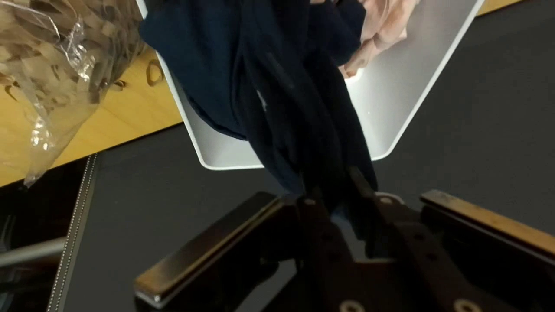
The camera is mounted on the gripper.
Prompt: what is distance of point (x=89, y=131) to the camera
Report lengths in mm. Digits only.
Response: 663

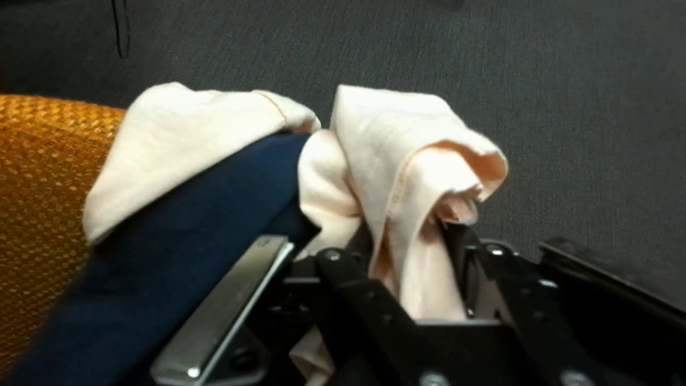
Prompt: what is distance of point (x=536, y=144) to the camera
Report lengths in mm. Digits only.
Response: 1114

